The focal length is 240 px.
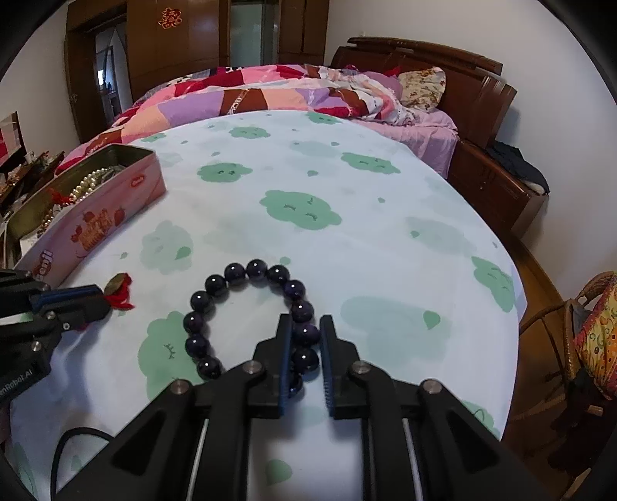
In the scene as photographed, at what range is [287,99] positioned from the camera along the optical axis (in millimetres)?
781

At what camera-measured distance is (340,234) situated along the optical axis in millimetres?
175

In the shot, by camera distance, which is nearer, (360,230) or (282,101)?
(360,230)

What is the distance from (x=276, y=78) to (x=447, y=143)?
951 millimetres

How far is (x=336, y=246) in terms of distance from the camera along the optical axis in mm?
167

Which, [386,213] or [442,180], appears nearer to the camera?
[386,213]

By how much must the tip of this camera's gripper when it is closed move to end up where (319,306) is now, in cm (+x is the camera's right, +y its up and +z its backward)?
(0.9, 1.2, -0.5)

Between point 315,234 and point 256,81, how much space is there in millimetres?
1104

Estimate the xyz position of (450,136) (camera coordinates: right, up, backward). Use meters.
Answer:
(0.815, 0.695, -0.965)

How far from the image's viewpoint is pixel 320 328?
0.11 metres

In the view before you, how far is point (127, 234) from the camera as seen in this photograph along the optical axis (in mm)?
172

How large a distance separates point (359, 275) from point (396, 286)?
2.5 cm

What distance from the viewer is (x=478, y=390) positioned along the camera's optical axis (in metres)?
0.09

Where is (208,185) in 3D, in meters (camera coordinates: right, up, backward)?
(-0.093, 0.078, -0.217)

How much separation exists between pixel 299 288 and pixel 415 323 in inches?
2.82

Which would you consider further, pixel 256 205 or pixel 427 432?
pixel 256 205

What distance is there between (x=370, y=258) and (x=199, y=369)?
0.13 m

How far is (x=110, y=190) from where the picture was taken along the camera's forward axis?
6.02 inches

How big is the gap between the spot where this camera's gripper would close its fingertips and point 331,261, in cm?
5.0

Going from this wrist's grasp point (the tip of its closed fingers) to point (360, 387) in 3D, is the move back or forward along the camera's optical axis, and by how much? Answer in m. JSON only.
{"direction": "back", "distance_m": 0.057}

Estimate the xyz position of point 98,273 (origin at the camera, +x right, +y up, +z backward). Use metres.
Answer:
(-0.166, -0.009, -0.140)

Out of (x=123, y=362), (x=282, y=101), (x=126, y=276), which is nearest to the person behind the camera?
(x=123, y=362)

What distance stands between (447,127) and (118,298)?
153.7 centimetres

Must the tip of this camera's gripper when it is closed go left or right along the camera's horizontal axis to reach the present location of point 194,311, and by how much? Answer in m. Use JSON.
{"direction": "left", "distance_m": 0.063}

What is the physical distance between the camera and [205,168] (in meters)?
0.24

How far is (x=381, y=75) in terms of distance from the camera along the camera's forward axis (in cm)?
105.2

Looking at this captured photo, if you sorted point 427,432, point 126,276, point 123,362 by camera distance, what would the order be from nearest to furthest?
point 427,432 → point 123,362 → point 126,276
